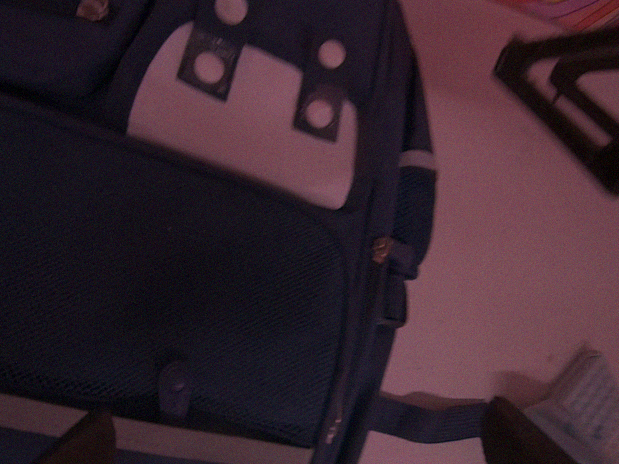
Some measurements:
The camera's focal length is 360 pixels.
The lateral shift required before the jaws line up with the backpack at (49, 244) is 9.1 cm to the left.
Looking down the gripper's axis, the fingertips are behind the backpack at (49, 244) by 5.9 cm.
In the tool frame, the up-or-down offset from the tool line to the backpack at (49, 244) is 2.0 cm up.
